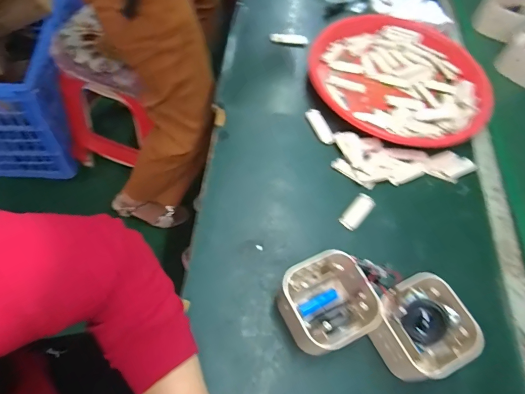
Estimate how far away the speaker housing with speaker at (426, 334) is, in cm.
40.6
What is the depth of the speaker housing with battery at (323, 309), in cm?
41.0
